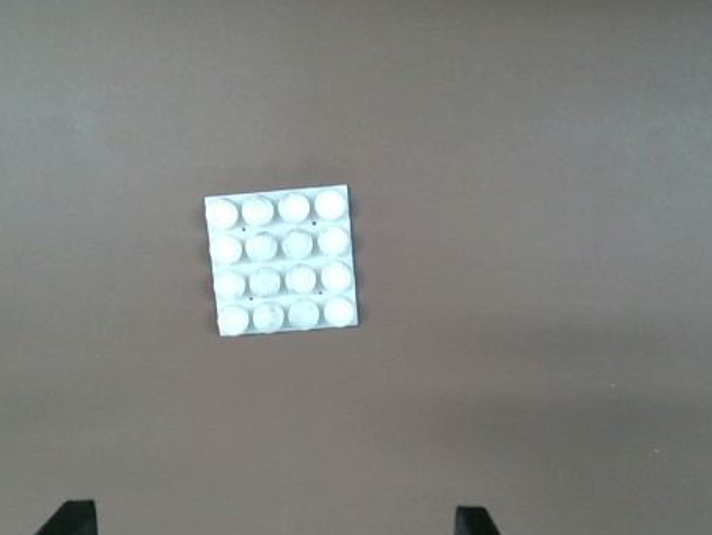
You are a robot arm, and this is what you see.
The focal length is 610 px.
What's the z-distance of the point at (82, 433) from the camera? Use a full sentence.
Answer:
The point at (82, 433) is at a depth of 0.561 m.
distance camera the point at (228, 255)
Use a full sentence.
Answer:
The camera is separated from the point at (228, 255) by 0.534 m.
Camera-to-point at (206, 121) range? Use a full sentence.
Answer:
Relative to the camera, the point at (206, 121) sits at a depth of 0.541 m.
